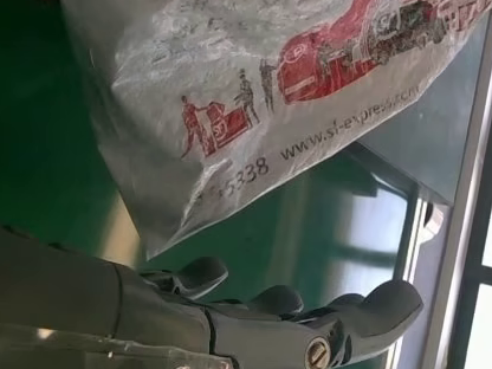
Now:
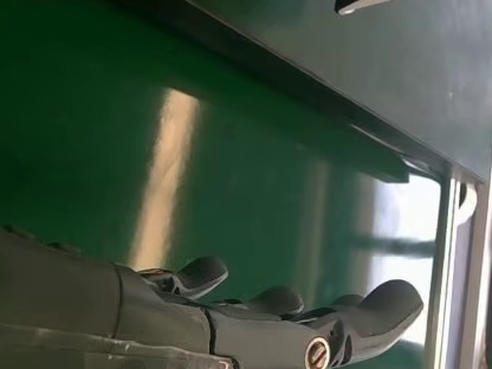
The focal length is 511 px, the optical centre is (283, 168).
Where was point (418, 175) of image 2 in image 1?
[386, 191]
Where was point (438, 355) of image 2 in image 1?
[388, 368]
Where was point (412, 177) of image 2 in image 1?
[380, 193]
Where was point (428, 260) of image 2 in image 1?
[387, 275]
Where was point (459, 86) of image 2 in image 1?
[430, 109]
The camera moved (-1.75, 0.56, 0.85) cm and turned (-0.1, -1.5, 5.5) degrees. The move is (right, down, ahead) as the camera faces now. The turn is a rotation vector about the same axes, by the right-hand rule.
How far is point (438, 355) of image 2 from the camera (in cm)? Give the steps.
Match in image 1: (388, 368)
Lens distortion: small
Corrected for the turn = (388, 368) rotated by (0.1, 1.5, -5.5) degrees = (421, 357)
Disparity in x = 421 - 438 = -17 px
Pixels from centre = 421 - 283 = 138 px
Depth = (focal length · move right - pixels from centre · move ahead) / disparity = (511 · (-1.75) - 138 · 0.85) / (-17) = (-894.25 - 117.3) / (-17) = -1011.55 / (-17) = 59.5 cm
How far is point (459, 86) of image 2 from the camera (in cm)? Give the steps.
Match in image 1: (430, 109)
Lens distortion: small
Corrected for the turn = (430, 109) rotated by (0.1, 1.5, -5.5) degrees = (438, 93)
Disparity in x = 438 - 459 = -21 px
Pixels from centre = 438 - 283 = 155 px
Depth = (focal length · move right - pixels from centre · move ahead) / disparity = (511 · (-1.75) - 155 · 0.85) / (-21) = (-894.25 - 131.75) / (-21) = -1026 / (-21) = 48.9 cm
